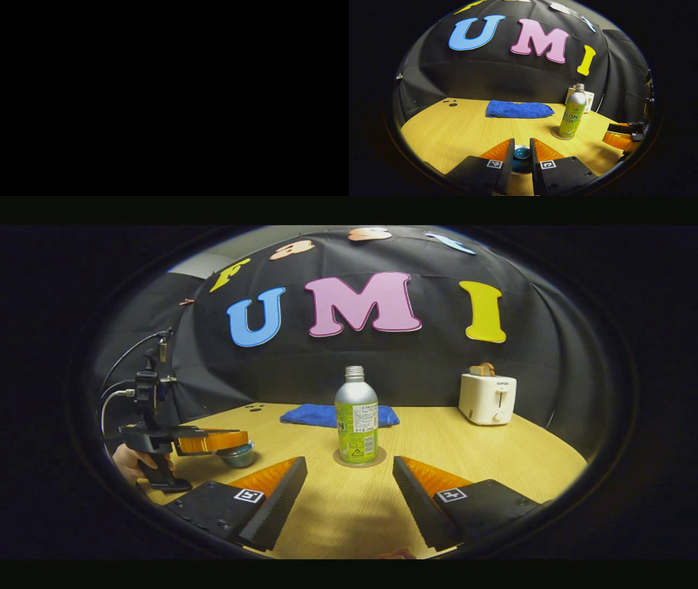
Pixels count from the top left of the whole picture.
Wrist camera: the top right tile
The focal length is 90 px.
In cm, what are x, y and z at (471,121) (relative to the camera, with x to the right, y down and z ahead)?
(-19.7, 9.8, 27.5)

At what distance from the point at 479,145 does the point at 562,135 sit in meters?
0.25

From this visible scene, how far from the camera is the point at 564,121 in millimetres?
237

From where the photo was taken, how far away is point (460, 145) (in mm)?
145

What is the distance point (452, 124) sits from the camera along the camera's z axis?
0.724 feet

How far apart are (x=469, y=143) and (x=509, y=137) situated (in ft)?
0.39

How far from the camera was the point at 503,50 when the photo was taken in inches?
15.68

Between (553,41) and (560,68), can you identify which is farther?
(560,68)

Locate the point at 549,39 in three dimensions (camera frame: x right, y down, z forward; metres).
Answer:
(0.166, -0.427, 0.408)

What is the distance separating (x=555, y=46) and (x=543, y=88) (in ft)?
1.16

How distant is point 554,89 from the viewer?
59.6 cm

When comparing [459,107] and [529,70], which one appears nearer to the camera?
[459,107]

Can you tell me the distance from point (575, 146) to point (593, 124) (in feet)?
0.88

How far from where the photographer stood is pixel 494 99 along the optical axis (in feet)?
1.75

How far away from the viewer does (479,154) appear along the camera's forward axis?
0.14m

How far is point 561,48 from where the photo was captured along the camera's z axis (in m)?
0.45

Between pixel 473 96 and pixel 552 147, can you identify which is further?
pixel 473 96
